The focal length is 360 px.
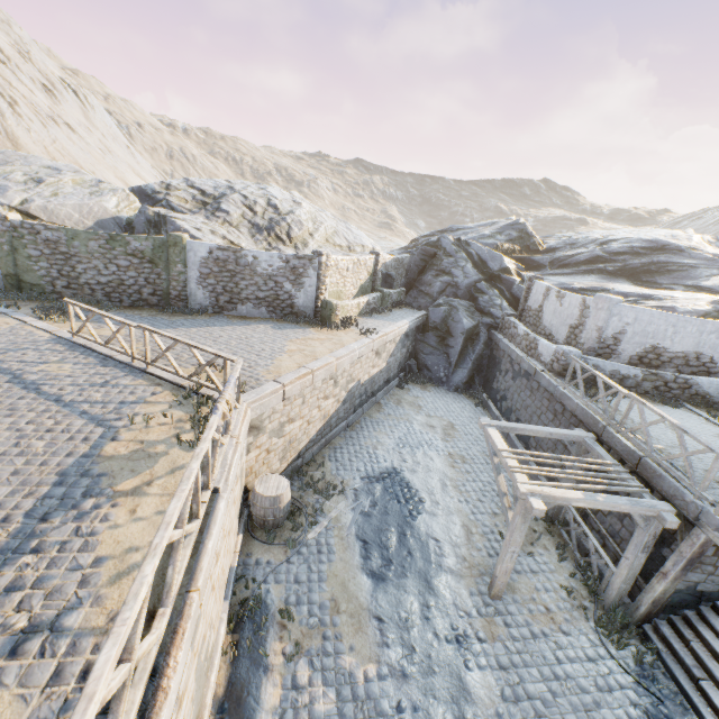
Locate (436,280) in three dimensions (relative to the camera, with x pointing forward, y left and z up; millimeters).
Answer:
(22250, -4763, 4902)

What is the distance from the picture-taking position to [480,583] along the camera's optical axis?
28.7ft

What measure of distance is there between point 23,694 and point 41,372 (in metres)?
8.06

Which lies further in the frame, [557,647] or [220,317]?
[220,317]

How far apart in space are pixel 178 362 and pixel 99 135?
7265cm

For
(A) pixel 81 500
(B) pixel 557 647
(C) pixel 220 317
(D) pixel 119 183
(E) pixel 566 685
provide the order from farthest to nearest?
(D) pixel 119 183 → (C) pixel 220 317 → (B) pixel 557 647 → (E) pixel 566 685 → (A) pixel 81 500

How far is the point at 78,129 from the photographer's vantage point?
47.3 m

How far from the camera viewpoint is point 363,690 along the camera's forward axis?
6426 mm

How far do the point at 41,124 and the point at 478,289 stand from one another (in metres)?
48.9

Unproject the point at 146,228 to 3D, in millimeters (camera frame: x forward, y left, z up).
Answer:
(17156, 10160, 6246)

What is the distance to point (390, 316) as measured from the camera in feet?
66.2

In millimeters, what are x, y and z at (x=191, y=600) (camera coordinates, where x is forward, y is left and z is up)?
(4297, 2007, -2880)

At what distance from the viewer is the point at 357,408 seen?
613 inches

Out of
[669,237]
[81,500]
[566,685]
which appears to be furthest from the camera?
[669,237]

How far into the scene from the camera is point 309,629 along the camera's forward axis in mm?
7266

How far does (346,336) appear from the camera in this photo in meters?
15.4

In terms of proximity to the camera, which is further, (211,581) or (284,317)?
(284,317)

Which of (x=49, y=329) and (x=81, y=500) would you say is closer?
(x=81, y=500)

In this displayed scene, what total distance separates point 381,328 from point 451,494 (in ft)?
27.6

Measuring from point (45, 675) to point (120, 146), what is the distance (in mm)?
84065

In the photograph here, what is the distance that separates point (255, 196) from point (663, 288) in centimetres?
2704

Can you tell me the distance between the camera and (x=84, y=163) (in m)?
40.3

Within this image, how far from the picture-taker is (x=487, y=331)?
66.1 ft
